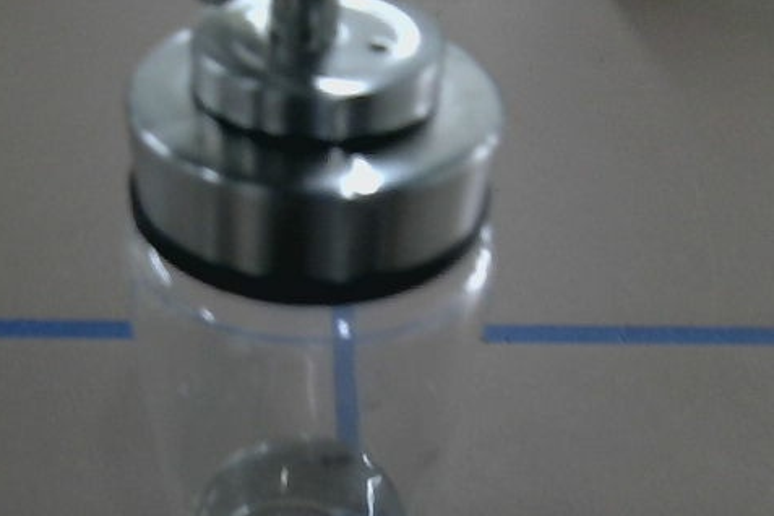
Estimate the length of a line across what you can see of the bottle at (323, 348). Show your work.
True size ≈ 12.7 cm
Edge pixels: (138, 348), (461, 348)
Apparent size = 461 - 138 = 323 px
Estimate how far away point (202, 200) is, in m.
0.125
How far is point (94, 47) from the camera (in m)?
0.447
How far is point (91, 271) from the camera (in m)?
0.318
